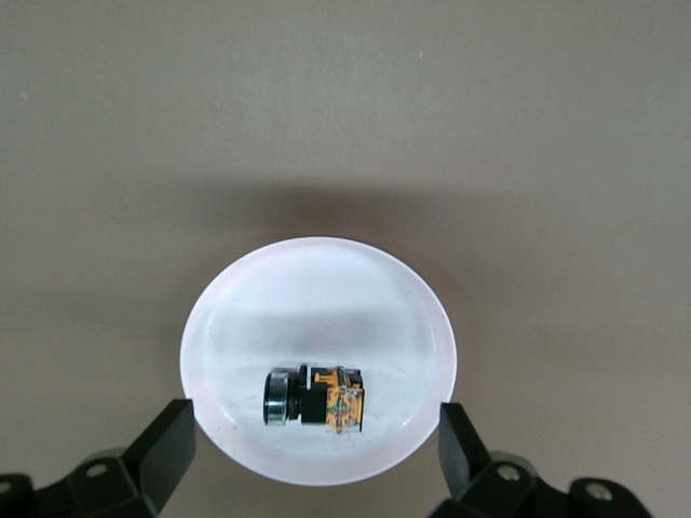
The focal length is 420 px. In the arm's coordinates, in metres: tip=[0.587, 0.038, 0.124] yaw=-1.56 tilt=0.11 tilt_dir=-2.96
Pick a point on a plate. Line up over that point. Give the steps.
Plate: pixel (313, 301)
Spot straight below the gripper: (327, 307)
Error right in the picture ≈ -0.009 m
Error up in the picture ≈ 0.004 m
Picture right, in the arm's axes = (cos(yaw), sin(yaw)) = (cos(-1.56), sin(-1.56)) = (0.011, -1.000)
Picture up, in the arm's axes = (-sin(yaw), cos(yaw)) = (1.000, 0.011)
Move = error right × picture right + error up × picture up = -0.009 × (0.011, -1.000) + 0.004 × (1.000, 0.011) = (0.004, 0.009) m
Goal = tip + move = (0.587, 0.038) + (0.004, 0.009) = (0.591, 0.047) m
Distance to move = √(0.004² + 0.009²) = 0.010 m
Already lined up (within 0.02 m)? 0.010 < 0.02, so yes
